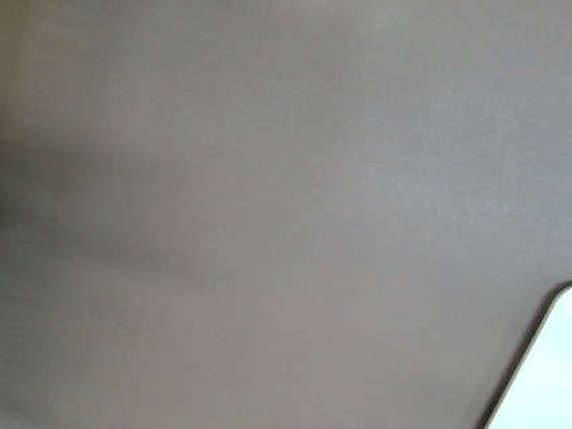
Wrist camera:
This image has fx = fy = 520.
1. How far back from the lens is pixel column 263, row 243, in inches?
I'd say 20.0 inches.
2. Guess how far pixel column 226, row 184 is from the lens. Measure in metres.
I'd estimate 0.501 metres.
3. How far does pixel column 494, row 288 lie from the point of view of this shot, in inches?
Its depth is about 20.5 inches.
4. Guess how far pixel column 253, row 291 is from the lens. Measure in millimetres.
Roughly 513 millimetres from the viewpoint.
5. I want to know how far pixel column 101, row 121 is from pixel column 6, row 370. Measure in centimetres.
I'd say 28.3 centimetres.
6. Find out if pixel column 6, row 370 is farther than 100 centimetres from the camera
No.
